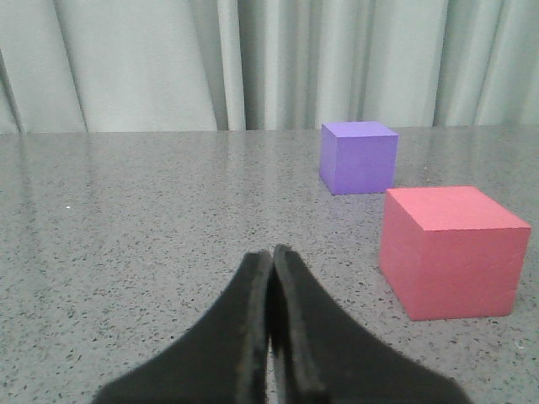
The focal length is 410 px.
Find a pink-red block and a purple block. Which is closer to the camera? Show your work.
Pink-red block: pixel (453, 248), depth ≈ 22.3 cm
Purple block: pixel (358, 153), depth ≈ 39.6 cm
Compare the depths: 22.3 < 39.6
Closer to the camera: pink-red block
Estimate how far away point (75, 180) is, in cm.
44.7
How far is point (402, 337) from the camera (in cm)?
22.7
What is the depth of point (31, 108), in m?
0.613
